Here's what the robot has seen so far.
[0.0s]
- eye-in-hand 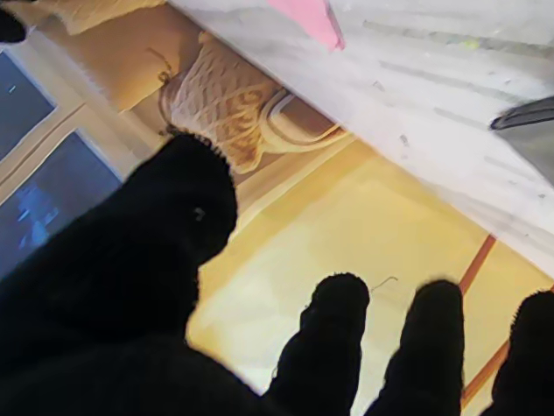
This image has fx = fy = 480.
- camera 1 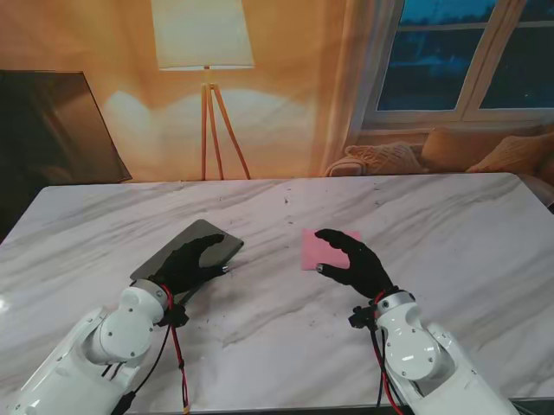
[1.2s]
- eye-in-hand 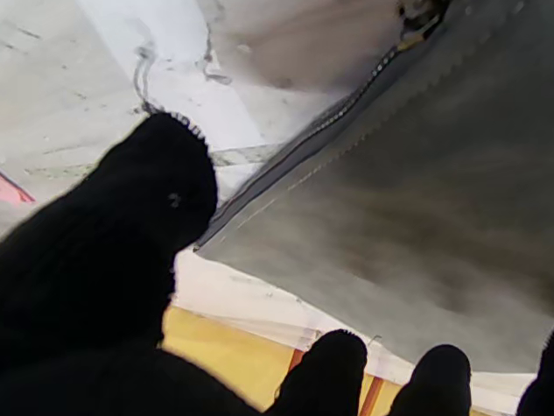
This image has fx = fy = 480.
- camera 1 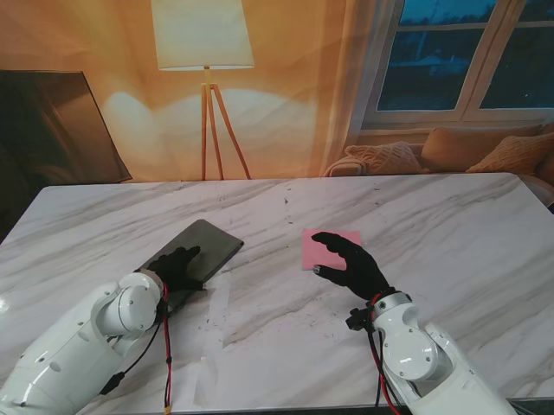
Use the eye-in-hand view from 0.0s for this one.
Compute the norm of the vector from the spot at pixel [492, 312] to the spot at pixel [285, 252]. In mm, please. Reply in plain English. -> Straight-line distance, the spot at pixel [492, 312] to the spot at pixel [285, 252]: 254mm.
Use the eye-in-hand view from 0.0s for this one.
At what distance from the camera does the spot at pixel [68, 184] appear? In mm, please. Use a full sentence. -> Along the camera's viewing axis, the spot at pixel [68, 184] is 784mm out.
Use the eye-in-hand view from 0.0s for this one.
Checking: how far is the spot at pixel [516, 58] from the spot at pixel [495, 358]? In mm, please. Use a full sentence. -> The vector from the spot at pixel [516, 58] to the spot at pixel [495, 358] has a length of 361mm.
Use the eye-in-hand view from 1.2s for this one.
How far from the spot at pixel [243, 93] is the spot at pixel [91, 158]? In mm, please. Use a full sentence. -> The straight-line distance between the spot at pixel [91, 158] and the spot at pixel [243, 93] is 131mm.
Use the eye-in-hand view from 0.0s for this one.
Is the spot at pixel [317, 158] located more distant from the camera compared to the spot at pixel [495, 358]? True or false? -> true
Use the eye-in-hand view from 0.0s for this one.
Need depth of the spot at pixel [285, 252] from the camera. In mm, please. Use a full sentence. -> The estimated depth of the spot at pixel [285, 252] from the camera is 597mm.
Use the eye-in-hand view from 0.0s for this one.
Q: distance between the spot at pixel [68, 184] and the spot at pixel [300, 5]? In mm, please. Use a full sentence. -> The direct distance between the spot at pixel [68, 184] and the spot at pixel [300, 5] works out to 536mm.
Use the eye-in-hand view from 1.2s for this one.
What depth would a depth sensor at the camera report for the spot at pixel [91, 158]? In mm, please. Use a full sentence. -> The spot at pixel [91, 158] is at a depth of 252mm.
